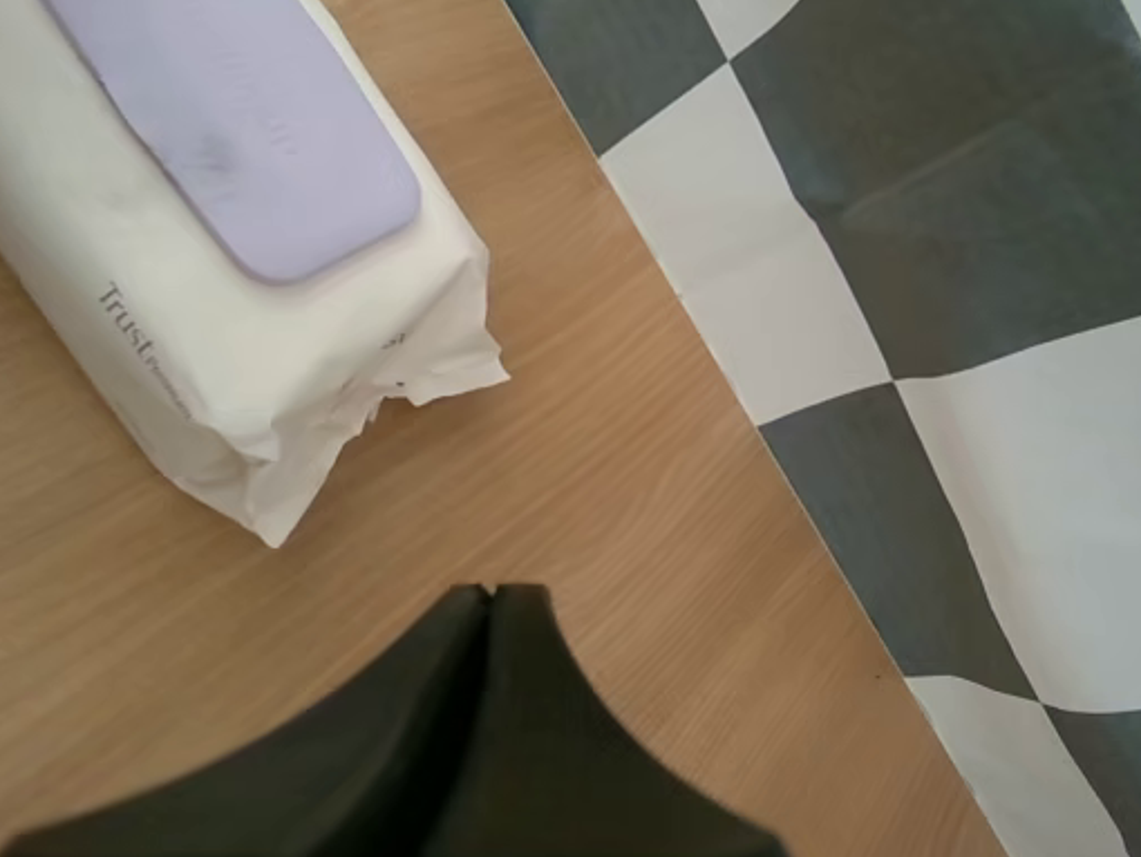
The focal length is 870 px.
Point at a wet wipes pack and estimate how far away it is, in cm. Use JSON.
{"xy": [117, 68], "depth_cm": 22.3}
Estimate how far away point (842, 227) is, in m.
0.35
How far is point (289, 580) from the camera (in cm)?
28.7
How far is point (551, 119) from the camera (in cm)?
41.3
